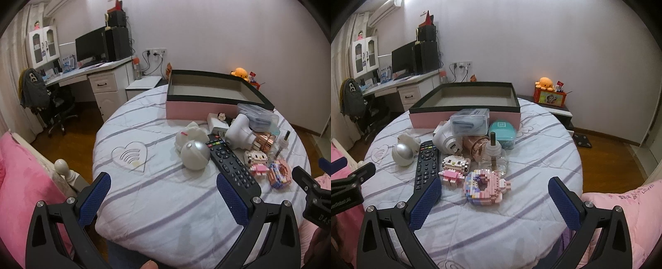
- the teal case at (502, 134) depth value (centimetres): 23.6
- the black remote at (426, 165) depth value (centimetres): 19.7
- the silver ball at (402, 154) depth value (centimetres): 18.8
